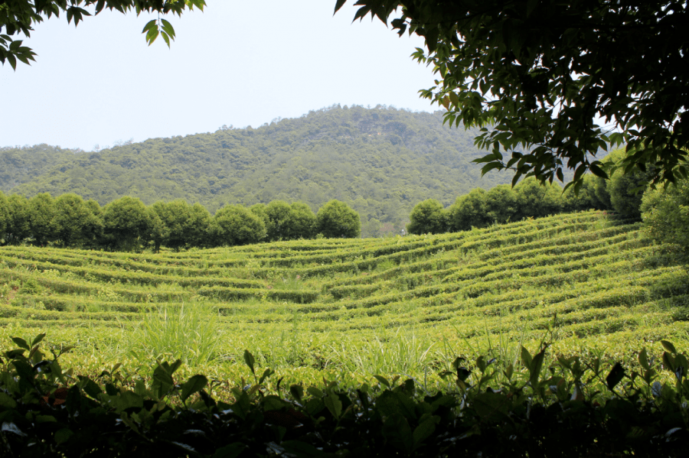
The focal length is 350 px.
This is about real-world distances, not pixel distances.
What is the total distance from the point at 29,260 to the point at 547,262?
1953cm

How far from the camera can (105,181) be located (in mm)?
57188

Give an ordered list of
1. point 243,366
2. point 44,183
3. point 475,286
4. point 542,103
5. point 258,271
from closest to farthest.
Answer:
point 542,103
point 243,366
point 475,286
point 258,271
point 44,183

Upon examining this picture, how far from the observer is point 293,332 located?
4926mm

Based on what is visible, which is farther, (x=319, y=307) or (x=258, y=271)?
(x=258, y=271)

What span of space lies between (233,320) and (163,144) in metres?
73.9

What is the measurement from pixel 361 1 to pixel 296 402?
125cm

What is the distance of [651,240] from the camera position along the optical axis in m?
11.6

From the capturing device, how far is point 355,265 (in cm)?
1559

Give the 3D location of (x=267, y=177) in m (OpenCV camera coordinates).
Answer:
(-15.70, -10.62, 70.69)

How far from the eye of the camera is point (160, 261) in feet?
53.9

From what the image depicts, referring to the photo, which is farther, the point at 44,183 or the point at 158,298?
the point at 44,183

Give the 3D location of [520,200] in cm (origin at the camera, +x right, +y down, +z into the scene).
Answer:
(1318, -213, 2600)

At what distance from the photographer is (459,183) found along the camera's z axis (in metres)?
69.7

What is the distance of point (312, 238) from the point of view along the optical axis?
30.2m

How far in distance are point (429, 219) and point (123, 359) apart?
26.3 metres

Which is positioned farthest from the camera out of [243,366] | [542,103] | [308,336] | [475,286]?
[475,286]

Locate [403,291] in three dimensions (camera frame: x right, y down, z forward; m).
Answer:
(2.09, 2.24, 12.35)

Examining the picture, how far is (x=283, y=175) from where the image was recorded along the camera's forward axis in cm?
7081

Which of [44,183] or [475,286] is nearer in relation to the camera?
[475,286]

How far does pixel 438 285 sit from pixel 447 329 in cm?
539

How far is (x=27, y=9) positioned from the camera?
2.55m

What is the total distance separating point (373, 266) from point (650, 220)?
9.58 m
